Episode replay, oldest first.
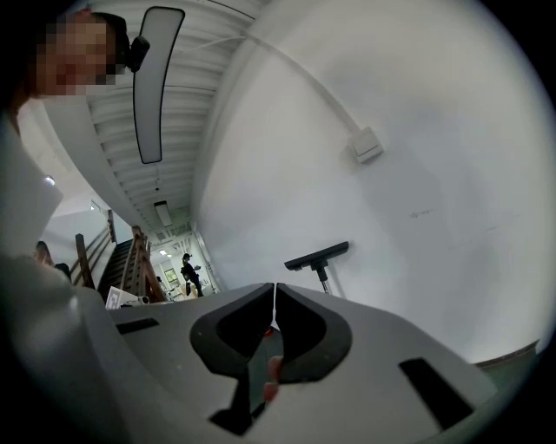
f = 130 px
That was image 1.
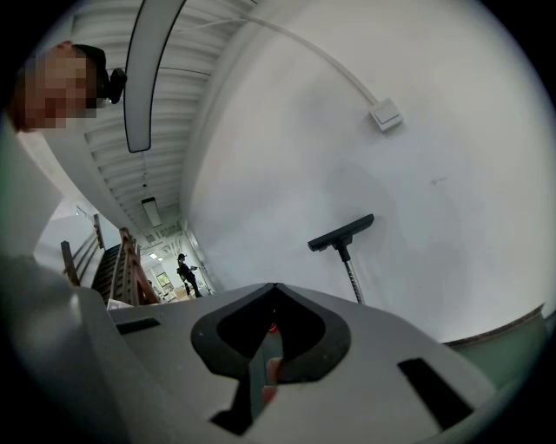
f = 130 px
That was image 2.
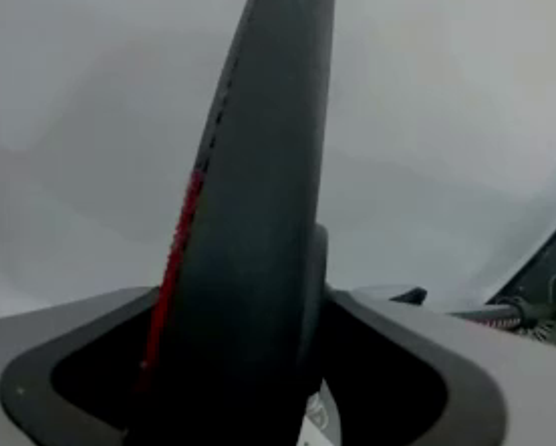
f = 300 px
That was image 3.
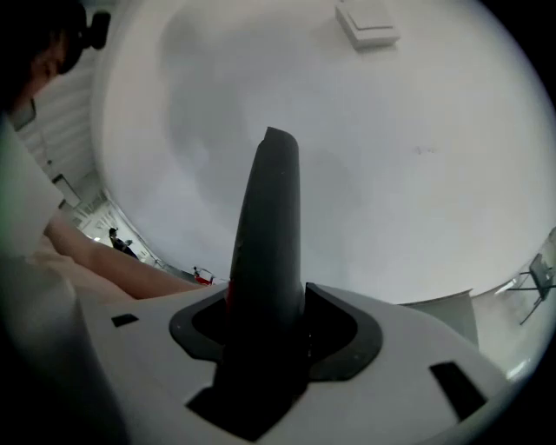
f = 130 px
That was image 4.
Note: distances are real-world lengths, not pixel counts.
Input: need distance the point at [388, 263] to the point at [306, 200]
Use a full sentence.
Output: Taking depth into account, the point at [388, 263] and the point at [306, 200] are 17.4 inches apart.
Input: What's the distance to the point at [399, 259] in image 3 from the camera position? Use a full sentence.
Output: The point at [399, 259] in image 3 is at a depth of 21.9 inches.
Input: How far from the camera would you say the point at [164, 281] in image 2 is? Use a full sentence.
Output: The distance between the lens and the point at [164, 281] in image 2 is 155.5 inches.
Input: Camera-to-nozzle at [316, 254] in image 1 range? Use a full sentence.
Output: Measured from the camera, the nozzle at [316, 254] in image 1 is 19.7 inches away.
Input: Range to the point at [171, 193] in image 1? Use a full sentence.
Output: The point at [171, 193] in image 1 lies at roughly 81.3 inches from the camera.
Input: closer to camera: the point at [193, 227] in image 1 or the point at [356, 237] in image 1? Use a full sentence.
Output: From the camera's viewpoint, the closer of the point at [193, 227] in image 1 and the point at [356, 237] in image 1 is the point at [356, 237] in image 1.
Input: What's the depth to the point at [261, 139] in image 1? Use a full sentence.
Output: The point at [261, 139] in image 1 appears at a camera distance of 26.9 inches.
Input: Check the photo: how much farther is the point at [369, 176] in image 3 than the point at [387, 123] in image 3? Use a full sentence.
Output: How much farther the point at [369, 176] in image 3 is than the point at [387, 123] in image 3 from the camera: 2.1 inches.
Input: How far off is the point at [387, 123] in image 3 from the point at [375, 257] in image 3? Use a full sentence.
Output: The point at [375, 257] in image 3 and the point at [387, 123] in image 3 are 10.2 inches apart.
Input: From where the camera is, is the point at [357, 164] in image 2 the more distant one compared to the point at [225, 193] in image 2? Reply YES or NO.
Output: NO
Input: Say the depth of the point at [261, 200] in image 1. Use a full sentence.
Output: From the lens, the point at [261, 200] in image 1 is about 32.9 inches away.
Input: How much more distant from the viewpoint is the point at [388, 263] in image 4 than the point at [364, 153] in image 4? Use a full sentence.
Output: The depth gap between the point at [364, 153] in image 4 and the farther point at [388, 263] in image 4 is 7.2 inches.
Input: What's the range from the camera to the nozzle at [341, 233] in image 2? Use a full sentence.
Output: The nozzle at [341, 233] in image 2 has a depth from the camera of 17.4 inches.
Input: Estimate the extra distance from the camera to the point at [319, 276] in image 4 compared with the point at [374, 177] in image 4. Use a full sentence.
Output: With the point at [374, 177] in image 4 set to zero depth, the point at [319, 276] in image 4 sits at 14.2 inches.
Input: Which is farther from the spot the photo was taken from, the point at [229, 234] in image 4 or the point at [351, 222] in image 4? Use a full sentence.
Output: Checking the point at [229, 234] in image 4 against the point at [351, 222] in image 4, the farther from the camera turns out to be the point at [229, 234] in image 4.
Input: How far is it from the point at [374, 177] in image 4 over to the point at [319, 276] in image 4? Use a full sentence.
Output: distance from the point at [374, 177] in image 4 to the point at [319, 276] in image 4 is roughly 21.0 inches
